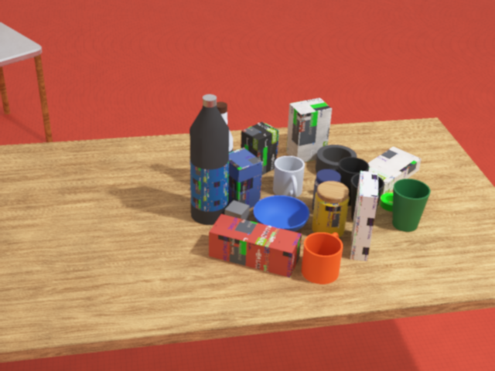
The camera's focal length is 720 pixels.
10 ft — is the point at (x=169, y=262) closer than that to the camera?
Yes
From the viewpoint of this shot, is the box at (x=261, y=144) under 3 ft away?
No
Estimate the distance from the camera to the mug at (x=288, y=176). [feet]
Approx. 5.7 ft
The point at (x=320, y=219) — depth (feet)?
Approx. 5.3 ft
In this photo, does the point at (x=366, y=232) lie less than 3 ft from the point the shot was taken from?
No
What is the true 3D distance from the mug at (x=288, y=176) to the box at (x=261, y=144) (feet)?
Approx. 0.4 ft
